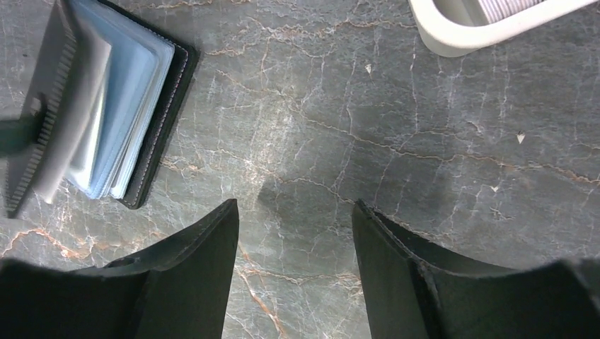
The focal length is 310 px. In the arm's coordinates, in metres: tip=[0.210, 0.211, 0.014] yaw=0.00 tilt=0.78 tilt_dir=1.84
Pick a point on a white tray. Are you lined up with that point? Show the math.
White tray: at (453, 37)
Spot straight below the gripper: (301, 199)
Offset right in the picture ≈ 0.056 m
Offset up in the picture ≈ 0.061 m
Picture right, in the arm's axes = (cos(yaw), sin(yaw)) = (cos(0.00), sin(0.00)) = (1.000, 0.000)
Picture up, in the arm's axes = (-sin(yaw), cos(yaw)) = (0.000, 1.000)
Move = offset right × picture right + offset up × picture up = 0.056 × (1.000, 0.000) + 0.061 × (0.000, 1.000) = (0.056, 0.061) m
New position = tip + move = (0.210, 0.211) + (0.056, 0.061) = (0.266, 0.272) m
Length of the move = √(0.056² + 0.061²) = 0.083 m
Lined up (within 0.02 m)? 0.083 ≥ 0.02, so no
